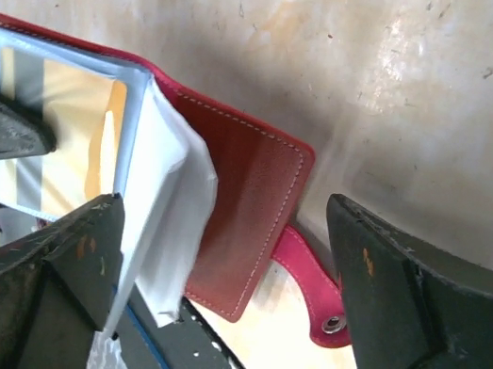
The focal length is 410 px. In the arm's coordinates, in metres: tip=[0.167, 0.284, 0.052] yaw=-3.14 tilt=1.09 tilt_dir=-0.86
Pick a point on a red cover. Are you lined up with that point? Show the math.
Red cover: pixel (261, 159)
Where the gripper would land, going straight down: (222, 202)
Offset right in the image: about 0.002 m
Offset up in the image: about 0.015 m
Image right, in the arm's axes = (cos(yaw), sin(yaw)) = (cos(-3.14), sin(-3.14)) = (-1.000, -0.002)
Image up, in the arm's axes = (-sin(yaw), cos(yaw)) = (0.002, -1.000)
Move = offset right * image right + offset up * image up = 0.002 * (-1.000, -0.002) + 0.015 * (0.002, -1.000) = (-0.002, -0.015) m
Target = tip + move = (0.167, 0.284) + (-0.002, -0.015) = (0.165, 0.269) m
Distance to move = sqrt((-0.002)^2 + (-0.015)^2) = 0.015 m
Lined up (within 0.02 m)? 0.015 < 0.02, so yes
